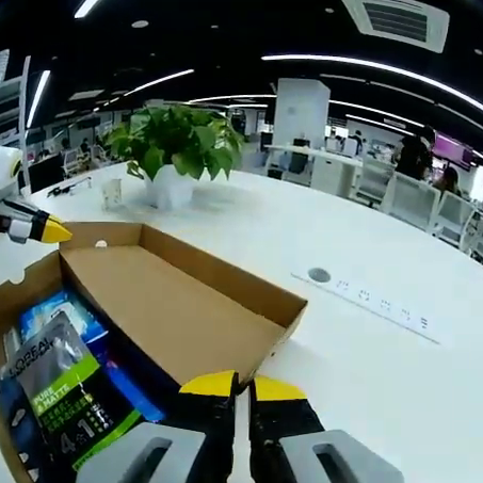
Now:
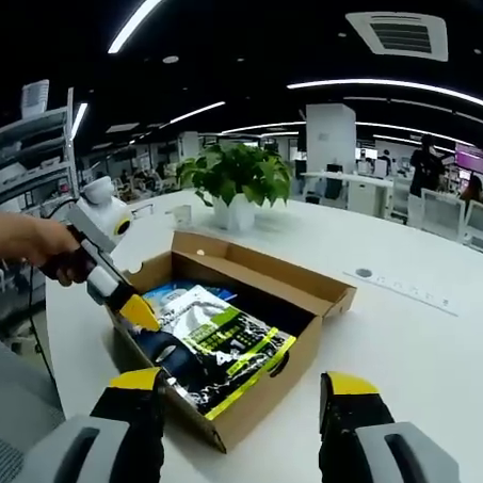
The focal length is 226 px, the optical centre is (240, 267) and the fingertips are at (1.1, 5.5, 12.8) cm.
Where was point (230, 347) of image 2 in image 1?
[77, 430]
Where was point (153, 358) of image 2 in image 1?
[9, 419]
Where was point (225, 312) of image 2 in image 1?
[79, 368]
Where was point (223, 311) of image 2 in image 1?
[76, 366]
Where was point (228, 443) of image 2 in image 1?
out of view
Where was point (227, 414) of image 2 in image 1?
out of view
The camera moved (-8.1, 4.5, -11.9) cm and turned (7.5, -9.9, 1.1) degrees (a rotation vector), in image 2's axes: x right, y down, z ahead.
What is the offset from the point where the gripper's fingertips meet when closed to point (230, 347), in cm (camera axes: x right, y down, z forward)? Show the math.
Match in image 1: (77, 430)
Lens distortion: too large to triangulate
Depth by eye ≈ 21.2 cm
Right of the camera ≈ -0.9 cm
Down from the camera ≈ 7.8 cm
From the fingertips = (right, down, depth) − fingertips = (-0.9, 7.8, 21.2) − (1.1, 5.5, 12.8) = (-2.0, 2.3, 8.4) cm
If I closed now, would that point be between the fingertips? no
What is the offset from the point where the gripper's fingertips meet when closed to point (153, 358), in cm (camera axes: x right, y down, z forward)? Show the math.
Match in image 1: (9, 419)
Lens distortion: too large to triangulate
Depth by eye ≈ 20.4 cm
Right of the camera ≈ -8.9 cm
Down from the camera ≈ 9.3 cm
From the fingertips = (right, down, depth) − fingertips = (-8.9, 9.3, 20.4) − (1.1, 5.5, 12.8) = (-10.0, 3.8, 7.6) cm
If I closed now, would that point be between the fingertips? no
